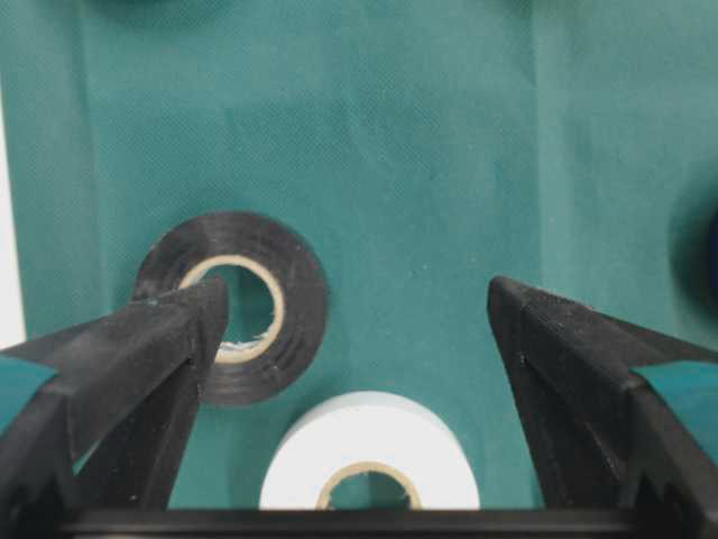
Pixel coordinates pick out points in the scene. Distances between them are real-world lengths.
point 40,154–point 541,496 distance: 8.8 in
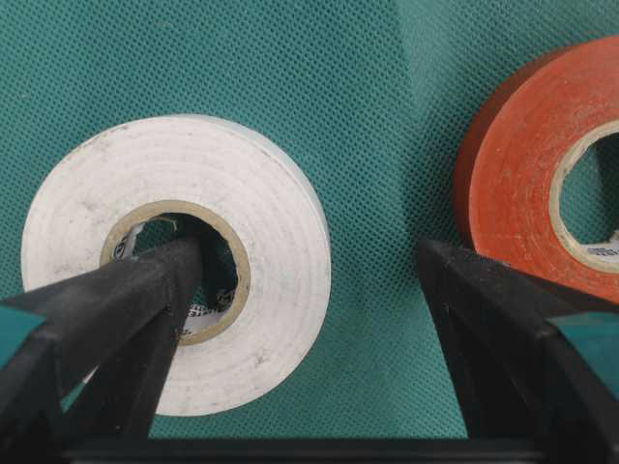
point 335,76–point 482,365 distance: 3.1 in
